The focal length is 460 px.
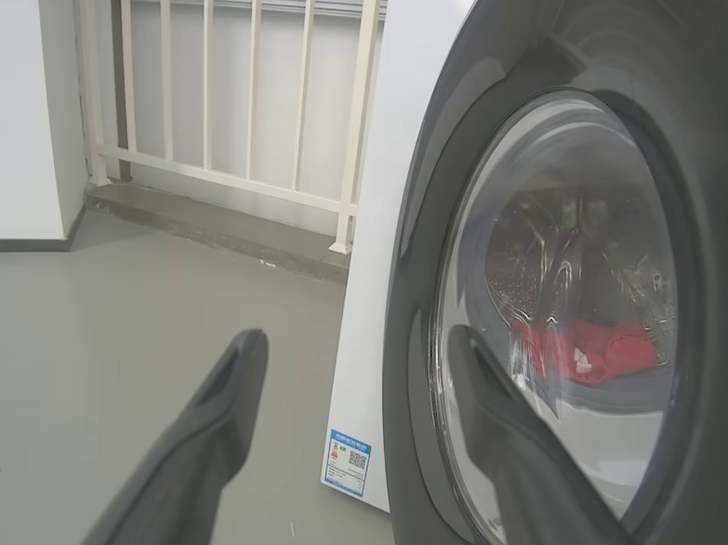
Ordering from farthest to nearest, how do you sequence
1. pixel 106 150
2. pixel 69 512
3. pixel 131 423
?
pixel 106 150 → pixel 131 423 → pixel 69 512

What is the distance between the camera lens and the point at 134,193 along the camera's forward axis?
181.4 centimetres

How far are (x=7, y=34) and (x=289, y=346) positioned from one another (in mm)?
1190

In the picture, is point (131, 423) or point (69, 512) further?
point (131, 423)

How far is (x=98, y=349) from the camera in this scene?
3.302 ft

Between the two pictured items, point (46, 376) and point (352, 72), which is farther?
point (352, 72)

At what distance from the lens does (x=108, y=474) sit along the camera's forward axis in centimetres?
70.1

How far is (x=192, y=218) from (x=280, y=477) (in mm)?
1177

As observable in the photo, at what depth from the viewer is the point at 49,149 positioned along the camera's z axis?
1.387 metres

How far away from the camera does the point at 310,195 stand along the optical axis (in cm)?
155.3

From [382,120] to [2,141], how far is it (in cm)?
140.1

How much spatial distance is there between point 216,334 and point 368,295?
0.682 m

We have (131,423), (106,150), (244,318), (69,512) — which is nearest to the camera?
(69,512)

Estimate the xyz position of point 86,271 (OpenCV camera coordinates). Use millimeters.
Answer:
(-847, -2, 1359)

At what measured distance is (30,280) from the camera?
4.125 ft

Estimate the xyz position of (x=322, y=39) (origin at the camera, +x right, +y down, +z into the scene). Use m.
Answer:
(-0.125, -0.705, 1.400)

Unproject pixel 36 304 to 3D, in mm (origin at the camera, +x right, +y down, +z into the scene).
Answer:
(-850, 84, 1142)

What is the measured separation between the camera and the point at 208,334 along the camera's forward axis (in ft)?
3.693

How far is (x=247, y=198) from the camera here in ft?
5.705

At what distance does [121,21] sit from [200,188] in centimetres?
62.8

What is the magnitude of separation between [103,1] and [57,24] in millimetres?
269

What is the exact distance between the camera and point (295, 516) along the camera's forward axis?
68.0 cm

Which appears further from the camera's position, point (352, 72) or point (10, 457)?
point (352, 72)
